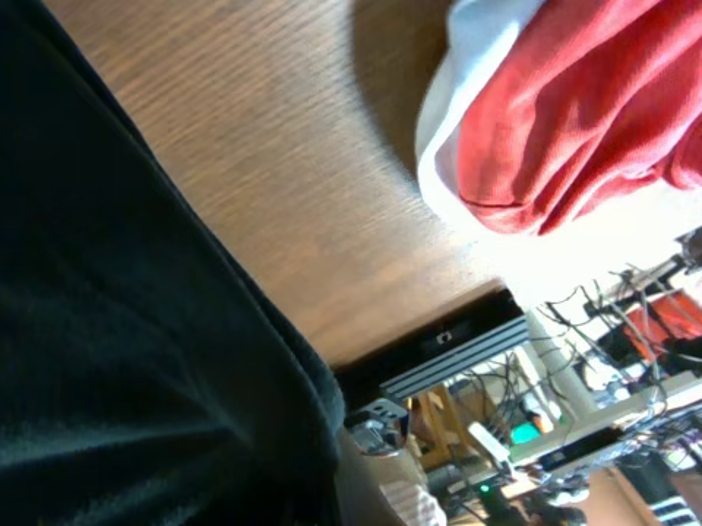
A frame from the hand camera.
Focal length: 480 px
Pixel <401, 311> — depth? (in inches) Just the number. 11.1
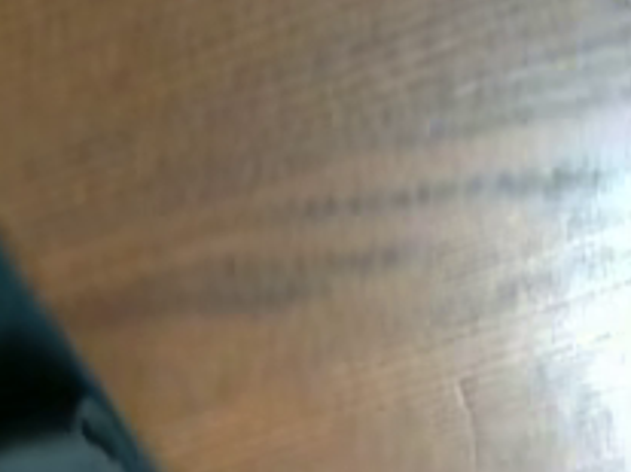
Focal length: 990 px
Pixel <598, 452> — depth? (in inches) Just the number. 7.8
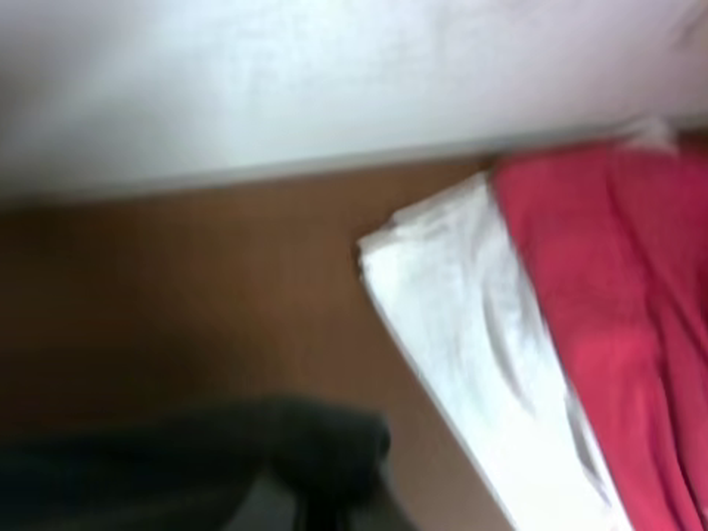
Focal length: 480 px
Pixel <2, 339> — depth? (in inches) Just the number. 17.0
